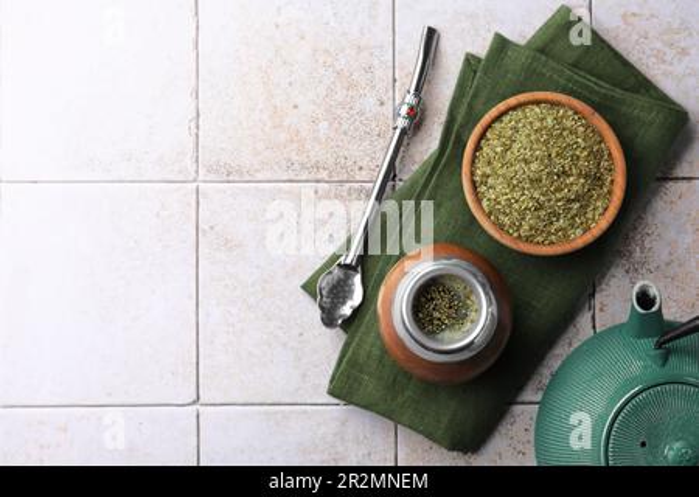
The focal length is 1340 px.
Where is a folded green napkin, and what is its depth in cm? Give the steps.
Location: (521, 271)
Endpoints: (403, 423), (605, 44)
Size in pixels = sqrt((605 - 403)^2 + (423 - 44)^2) = 429 px
Actual size: about 26.3 cm
Depth = focal length * actual size / size in pixels = 1340 * 26.3 / 429 = 82.1 cm
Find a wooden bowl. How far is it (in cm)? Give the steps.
Location: (609, 143)
Endpoints: (472, 131), (615, 215)
Size in pixels = sqrt((615 - 472)^2 + (215 - 131)^2) = 166 px
Actual size: about 9.8 cm
Depth = focal length * actual size / size in pixels = 1340 * 9.8 / 166 = 79.1 cm
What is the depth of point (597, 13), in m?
0.84
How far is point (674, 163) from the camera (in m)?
0.84
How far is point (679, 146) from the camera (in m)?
0.84
